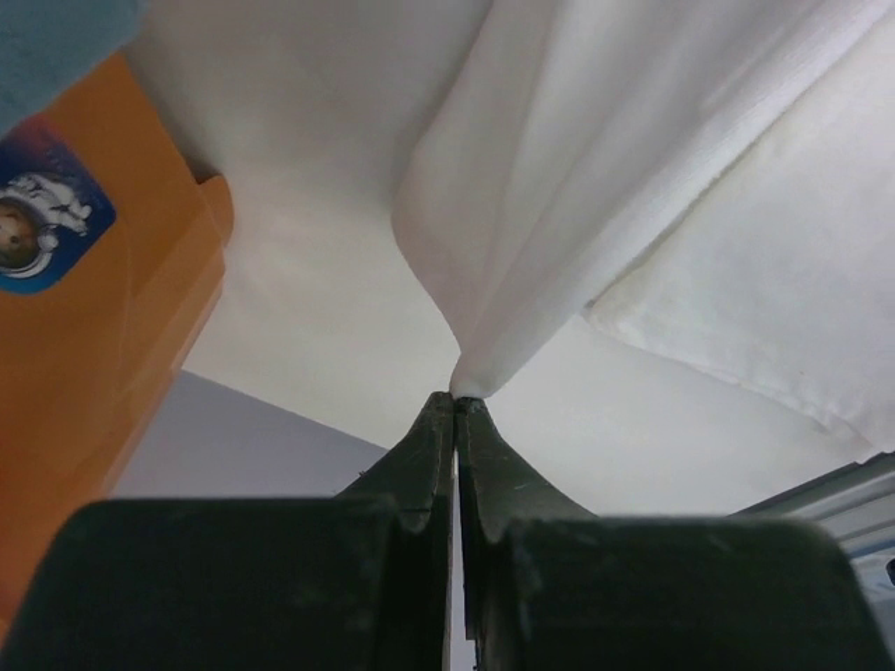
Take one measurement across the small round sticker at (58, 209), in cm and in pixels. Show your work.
Actual size ≈ 3.5 cm
Edge pixels: (58, 140), (58, 280)
Apparent size = 280 - 140 = 140 px
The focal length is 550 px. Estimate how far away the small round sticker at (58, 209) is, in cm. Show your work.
Depth = focal length · actual size / apparent size = 550 · 3.5 / 140 = 13.8 cm
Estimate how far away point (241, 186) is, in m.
0.216
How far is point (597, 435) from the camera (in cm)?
30.0
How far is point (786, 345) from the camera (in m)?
0.224
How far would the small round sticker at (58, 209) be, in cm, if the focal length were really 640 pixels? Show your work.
Depth = focal length · actual size / apparent size = 640 · 3.5 / 140 = 16.0 cm
